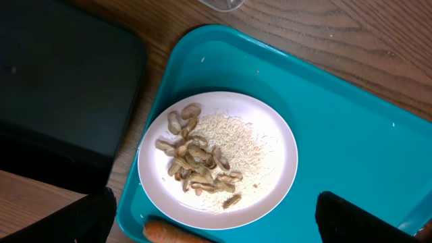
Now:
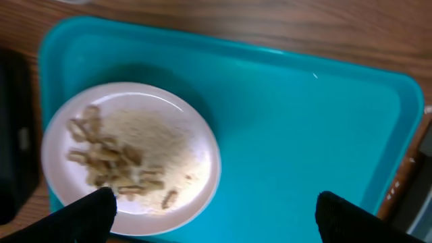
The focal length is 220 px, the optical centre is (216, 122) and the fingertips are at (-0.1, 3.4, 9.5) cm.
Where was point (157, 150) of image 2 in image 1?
[241, 157]
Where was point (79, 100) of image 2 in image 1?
[188, 99]
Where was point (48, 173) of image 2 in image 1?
[138, 157]
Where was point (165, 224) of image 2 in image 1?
[219, 222]
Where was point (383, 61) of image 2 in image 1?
out of view
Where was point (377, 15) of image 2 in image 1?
out of view
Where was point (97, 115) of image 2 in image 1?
[198, 114]
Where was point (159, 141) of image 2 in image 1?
[244, 150]
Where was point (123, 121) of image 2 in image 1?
[220, 125]
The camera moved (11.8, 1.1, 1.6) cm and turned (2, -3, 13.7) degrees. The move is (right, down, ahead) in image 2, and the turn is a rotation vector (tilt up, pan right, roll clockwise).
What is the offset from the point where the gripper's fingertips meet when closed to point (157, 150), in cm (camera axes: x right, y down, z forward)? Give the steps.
In image 1: (241, 157)
Lens distortion: small
Corrected for the turn = (241, 157) rotated by (-2, 3, -13.7) degrees = (261, 157)
Parallax in x = 261 − 157 = 104 px
Pixels from centre = 261 − 216 = 45 px
Depth = (focal length × move right − pixels from centre × move ahead) ÷ parallax = (220 × 11.8 − 45 × 1.6) ÷ 104 = (2596 − 72) ÷ 104 = 2524 ÷ 104 = 24.3 cm
Right of the camera = (x − centre x) × depth ÷ focal length = (157 − 216) × 24.3 ÷ 220 = -6.5 cm
Down from the camera = (y − centre y) × depth ÷ focal length = (150 − 122) × 24.3 ÷ 220 = 3.1 cm
Offset = (right, down, depth) − fingertips = (-6.5, 3.1, 24.3) − (-0.1, 3.4, 9.5) = (-6.4, -0.3, 14.8) cm
Is that point where the fingertips would close? no
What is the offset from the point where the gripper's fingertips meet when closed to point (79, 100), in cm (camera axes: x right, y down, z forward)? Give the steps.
In image 1: (188, 99)
Lens distortion: small
Corrected for the turn = (188, 99) rotated by (-2, 3, -13.7) degrees = (196, 113)
Parallax in x = 196 − 79 = 117 px
Pixels from centre = 196 − 216 = -20 px
Depth = (focal length × move right − pixels from centre × move ahead) ÷ parallax = (220 × 11.8 − (-20) × 1.6) ÷ 117 = (2596 − (-32)) ÷ 117 = 2628 ÷ 117 = 22.5 cm
Right of the camera ≈ -14.2 cm
Down from the camera ≈ -2.2 cm
Offset = (right, down, depth) − fingertips = (-14.2, -2.2, 22.5) − (-0.1, 3.4, 9.5) = (-14.1, -5.6, 13.0) cm
Is that point where the fingertips would close? no
